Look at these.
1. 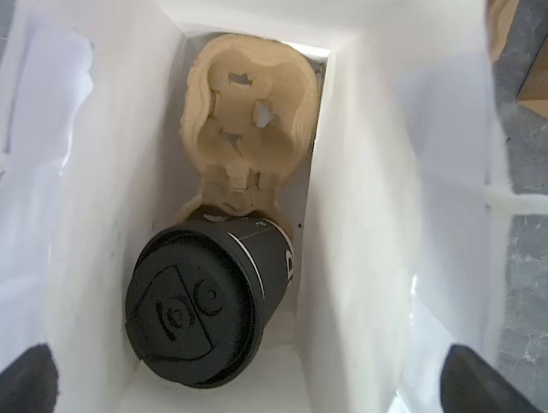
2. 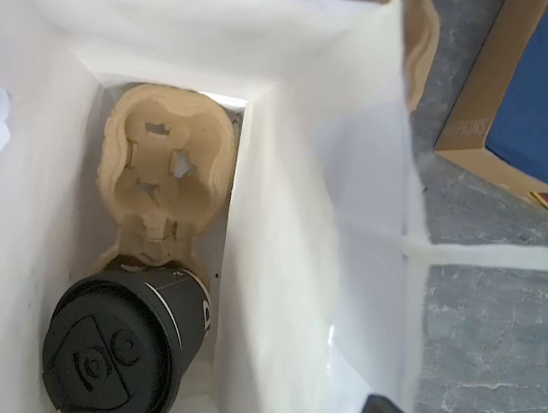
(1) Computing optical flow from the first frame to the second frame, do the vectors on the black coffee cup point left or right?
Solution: left
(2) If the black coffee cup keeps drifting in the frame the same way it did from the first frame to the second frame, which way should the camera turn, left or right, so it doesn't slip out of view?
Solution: left
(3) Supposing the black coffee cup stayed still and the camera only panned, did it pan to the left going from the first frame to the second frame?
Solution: no
